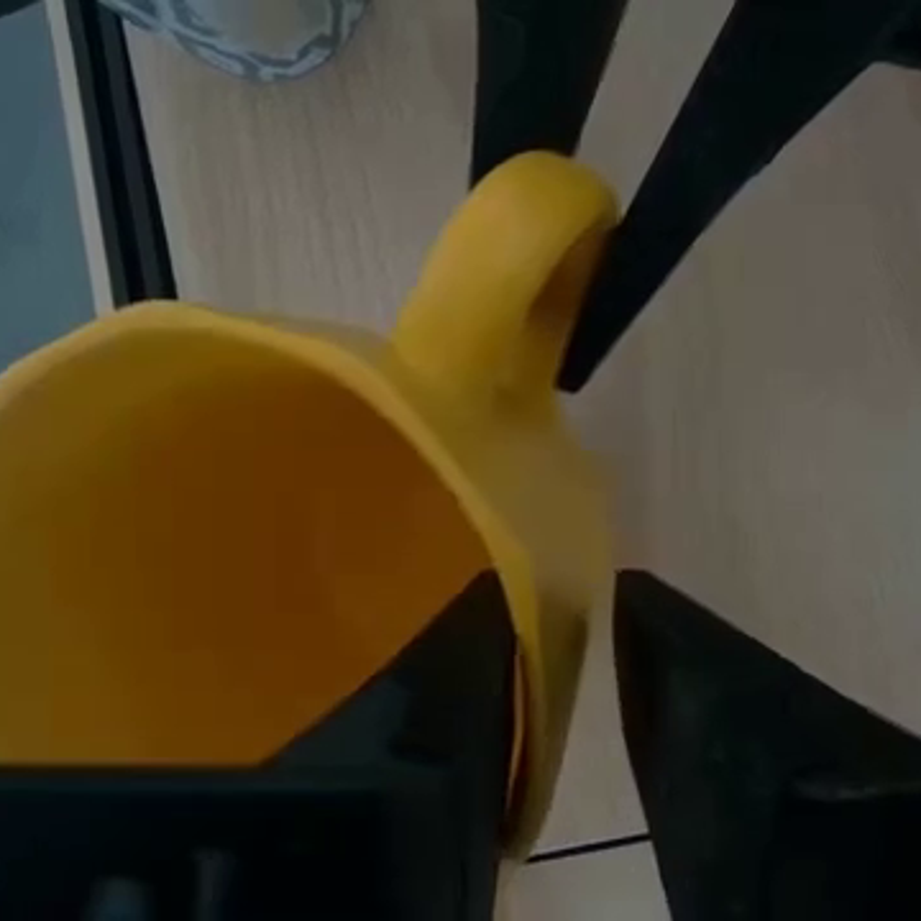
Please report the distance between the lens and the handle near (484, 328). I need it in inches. approximately 3.8 inches
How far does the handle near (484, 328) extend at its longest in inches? approximately 1.3 inches
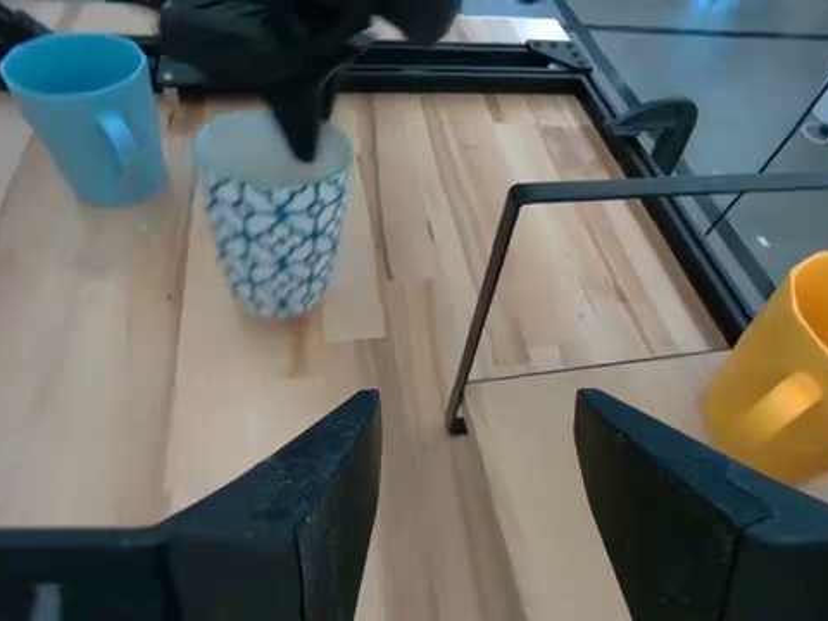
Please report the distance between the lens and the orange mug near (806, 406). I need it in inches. approximately 9.0 inches
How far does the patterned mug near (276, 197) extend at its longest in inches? approximately 4.5 inches
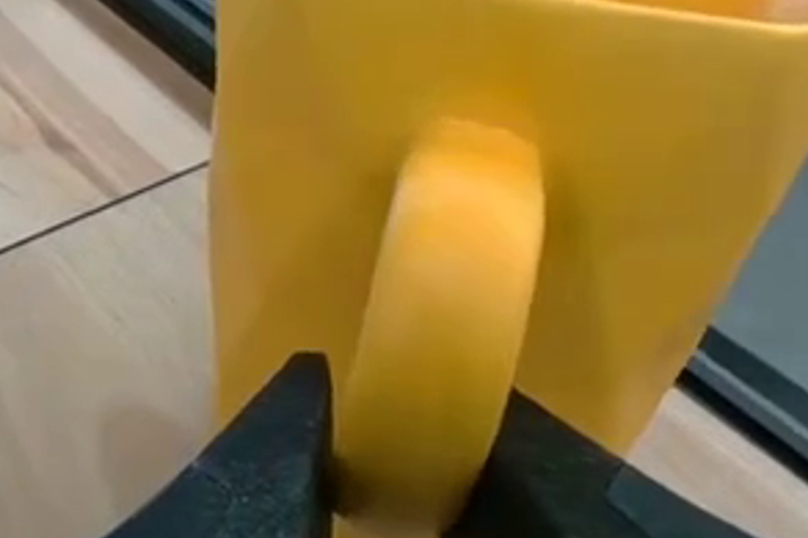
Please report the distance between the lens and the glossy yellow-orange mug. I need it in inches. approximately 3.6 inches
